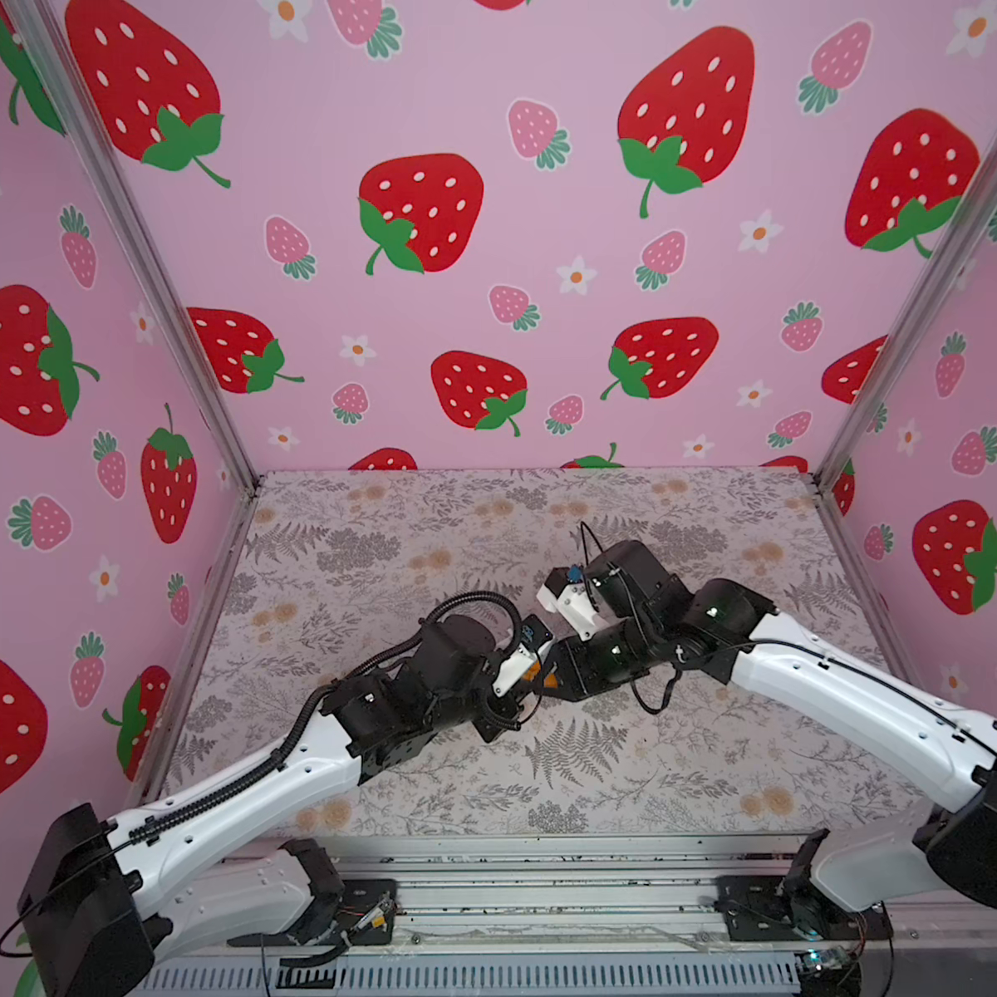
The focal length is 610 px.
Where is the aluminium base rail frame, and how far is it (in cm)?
(634, 919), 75.5 cm
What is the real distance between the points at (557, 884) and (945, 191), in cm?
109.6
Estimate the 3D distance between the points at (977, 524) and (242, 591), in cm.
116.5
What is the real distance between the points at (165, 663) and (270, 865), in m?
0.50
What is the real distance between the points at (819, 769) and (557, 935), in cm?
43.4
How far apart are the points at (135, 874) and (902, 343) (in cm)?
122.2
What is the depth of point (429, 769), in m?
0.87
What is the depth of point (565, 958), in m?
0.73
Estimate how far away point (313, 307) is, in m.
0.98
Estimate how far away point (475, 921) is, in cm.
75.2
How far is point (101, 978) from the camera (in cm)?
40.6
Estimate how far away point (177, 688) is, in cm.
99.8
